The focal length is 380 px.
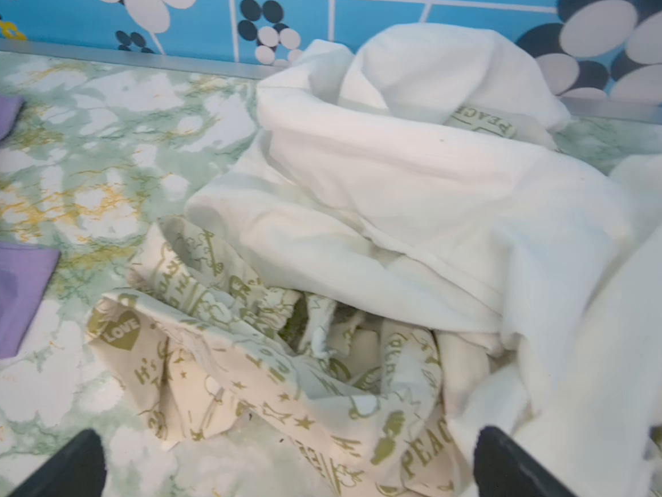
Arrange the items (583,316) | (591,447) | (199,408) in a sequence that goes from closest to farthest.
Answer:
(591,447) < (583,316) < (199,408)

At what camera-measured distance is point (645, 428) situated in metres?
0.196

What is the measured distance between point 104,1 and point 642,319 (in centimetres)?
56.9

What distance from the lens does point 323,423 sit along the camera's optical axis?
169 mm

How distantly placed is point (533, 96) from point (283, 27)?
0.260 metres

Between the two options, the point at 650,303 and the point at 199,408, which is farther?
the point at 199,408

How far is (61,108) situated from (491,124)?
464mm

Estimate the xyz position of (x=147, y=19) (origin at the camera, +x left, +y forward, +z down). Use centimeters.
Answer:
(22.4, 43.1, -26.4)

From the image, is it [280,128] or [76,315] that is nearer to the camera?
[280,128]

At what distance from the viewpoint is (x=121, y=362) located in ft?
0.829

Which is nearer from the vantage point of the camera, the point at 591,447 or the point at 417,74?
the point at 591,447

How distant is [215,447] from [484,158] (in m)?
0.269

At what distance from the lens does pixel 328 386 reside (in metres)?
0.196

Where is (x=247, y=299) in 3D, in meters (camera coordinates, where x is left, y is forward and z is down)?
(0.063, 0.282, 0.035)

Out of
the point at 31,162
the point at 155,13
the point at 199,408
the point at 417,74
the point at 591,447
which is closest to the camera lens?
the point at 591,447

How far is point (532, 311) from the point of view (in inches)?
7.97

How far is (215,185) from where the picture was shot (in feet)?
1.033

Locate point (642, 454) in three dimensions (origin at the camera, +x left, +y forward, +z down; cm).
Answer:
(-13.8, 19.6, 8.7)

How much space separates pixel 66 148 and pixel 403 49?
36.9 cm

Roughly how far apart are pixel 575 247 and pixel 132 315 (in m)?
0.283

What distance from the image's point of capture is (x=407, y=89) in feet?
1.028

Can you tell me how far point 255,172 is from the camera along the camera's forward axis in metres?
0.338

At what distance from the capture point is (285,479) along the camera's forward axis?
0.287m
